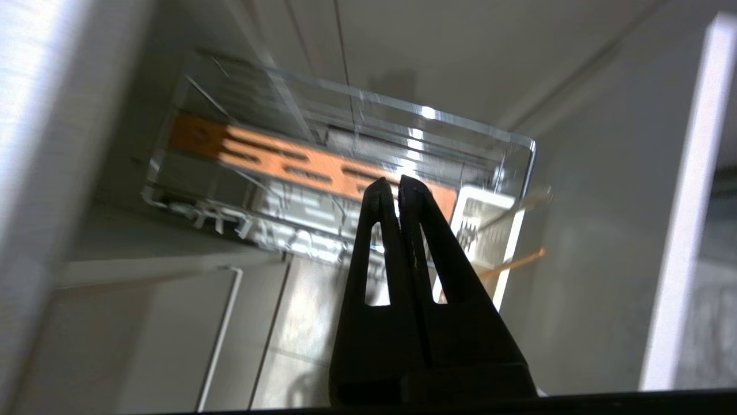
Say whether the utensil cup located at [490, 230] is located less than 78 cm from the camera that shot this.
Yes
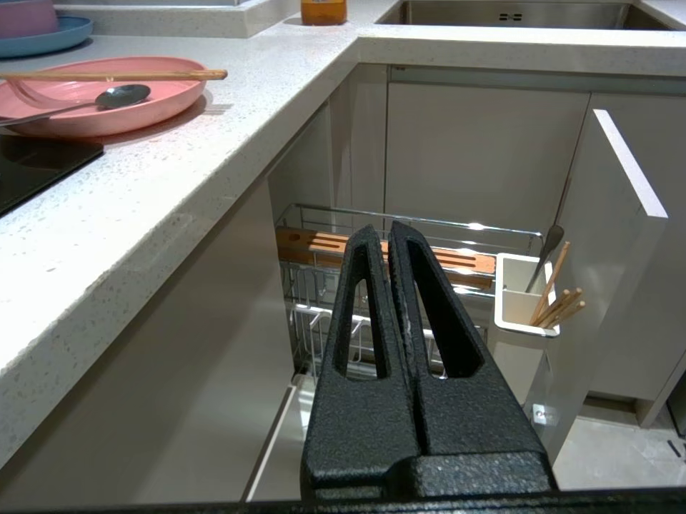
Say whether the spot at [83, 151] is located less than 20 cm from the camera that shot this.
No
